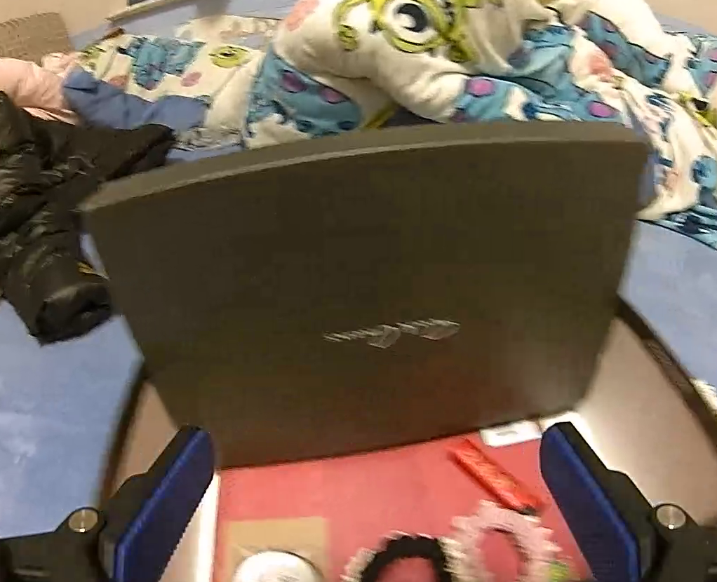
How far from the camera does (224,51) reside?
1.076 metres

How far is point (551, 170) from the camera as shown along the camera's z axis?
0.646 ft

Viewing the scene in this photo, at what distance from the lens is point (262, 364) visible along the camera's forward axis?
24.3 cm

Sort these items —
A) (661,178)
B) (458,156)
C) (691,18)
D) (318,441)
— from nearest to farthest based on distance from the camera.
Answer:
(458,156), (318,441), (661,178), (691,18)

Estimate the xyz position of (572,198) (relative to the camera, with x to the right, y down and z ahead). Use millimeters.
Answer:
(114, -51, 206)

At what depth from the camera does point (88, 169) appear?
746mm

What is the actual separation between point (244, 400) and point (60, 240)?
0.414 m

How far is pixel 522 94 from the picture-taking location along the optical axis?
1.745ft

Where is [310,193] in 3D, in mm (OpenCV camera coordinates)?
(-22, -44, 193)

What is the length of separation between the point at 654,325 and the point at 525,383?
242mm

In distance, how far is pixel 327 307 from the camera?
8.94 inches

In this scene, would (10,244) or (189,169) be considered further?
(10,244)

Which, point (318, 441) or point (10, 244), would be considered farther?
point (10, 244)

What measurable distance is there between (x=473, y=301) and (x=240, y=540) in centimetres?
21.9

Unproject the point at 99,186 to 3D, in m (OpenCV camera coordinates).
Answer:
(-0.499, -0.204, 0.704)

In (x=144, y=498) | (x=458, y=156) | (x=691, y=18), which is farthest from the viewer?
(x=691, y=18)

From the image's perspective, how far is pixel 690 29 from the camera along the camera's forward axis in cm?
83.6

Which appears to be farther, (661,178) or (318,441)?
(661,178)

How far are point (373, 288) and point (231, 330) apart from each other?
0.081 m

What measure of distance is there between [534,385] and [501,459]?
0.061 metres

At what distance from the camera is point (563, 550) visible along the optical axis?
0.725 ft

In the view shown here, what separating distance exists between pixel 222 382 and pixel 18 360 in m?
0.379

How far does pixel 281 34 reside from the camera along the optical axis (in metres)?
0.550
